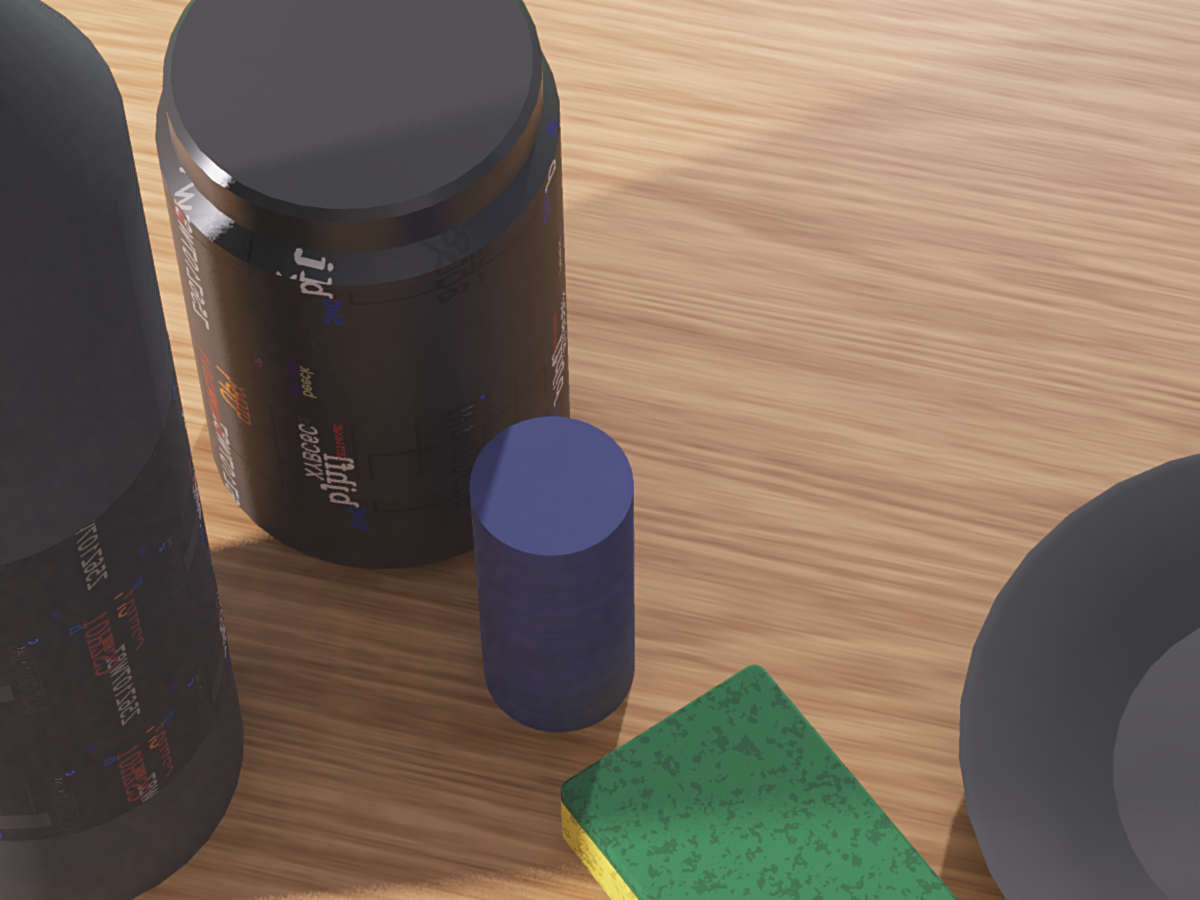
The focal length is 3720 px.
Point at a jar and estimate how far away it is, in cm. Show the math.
Pixel: (365, 257)
Opposite edges: (182, 288), (565, 275)
Size in the image = √((565 - 182)² + (288 - 275)²) = 383 px
Real size ≈ 8.7 cm
Depth = focal length × real size / size in the image = 3720 × 8.7 / 383 = 84.5 cm
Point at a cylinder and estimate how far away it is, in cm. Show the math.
Pixel: (555, 572)
Opposite edges: (476, 575), (634, 573)
Size in the image = √((634 - 476)² + (575 - 573)²) = 158 px
Real size ≈ 3.6 cm
Depth = focal length × real size / size in the image = 3720 × 3.6 / 158 = 84.8 cm
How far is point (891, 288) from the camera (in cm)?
94.8
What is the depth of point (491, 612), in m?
0.847
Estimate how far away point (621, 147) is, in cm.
97.3
